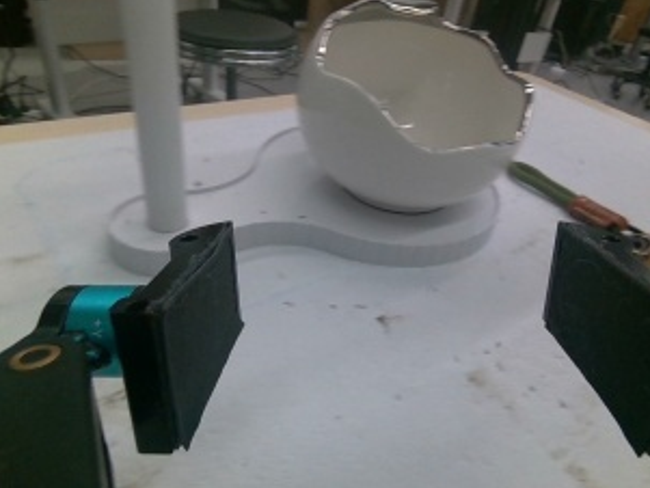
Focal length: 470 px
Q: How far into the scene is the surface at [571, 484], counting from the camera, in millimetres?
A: 172 mm
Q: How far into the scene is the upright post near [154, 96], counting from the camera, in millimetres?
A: 209 mm
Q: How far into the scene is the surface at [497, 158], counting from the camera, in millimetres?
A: 249 mm
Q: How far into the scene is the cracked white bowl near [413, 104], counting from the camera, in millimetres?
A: 330 mm
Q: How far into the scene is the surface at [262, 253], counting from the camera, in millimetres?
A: 262 mm
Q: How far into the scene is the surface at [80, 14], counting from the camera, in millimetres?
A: 1668 mm
